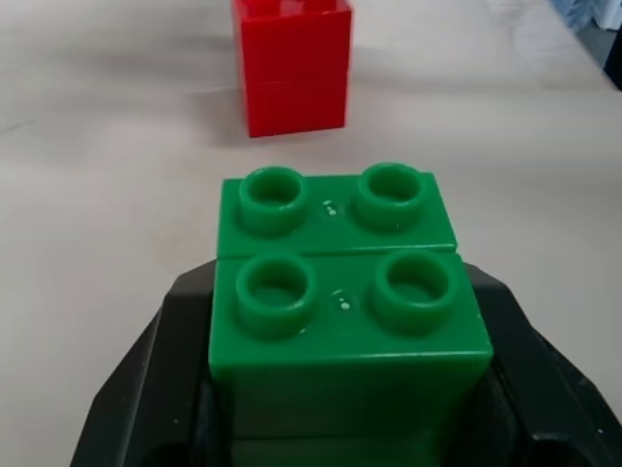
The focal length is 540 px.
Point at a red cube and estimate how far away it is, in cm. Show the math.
Position in the image: (293, 45)
Endpoints: (240, 52), (351, 40)
Span in the image = sqrt((351 - 240)^2 + (52 - 40)^2) = 112 px
Physical span ≈ 3.1 cm
Depth = focal length * physical span / span in the image = 540 * 3.1 / 112 = 14.9 cm
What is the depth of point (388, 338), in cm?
6.4
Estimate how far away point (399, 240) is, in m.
0.076
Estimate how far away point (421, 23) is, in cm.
21.4
